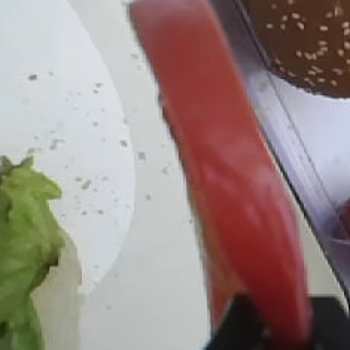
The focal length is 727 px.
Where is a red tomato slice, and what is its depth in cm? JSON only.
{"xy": [216, 149], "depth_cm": 10.1}
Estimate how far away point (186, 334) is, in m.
0.315
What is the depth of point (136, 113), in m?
0.291
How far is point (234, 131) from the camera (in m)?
0.102
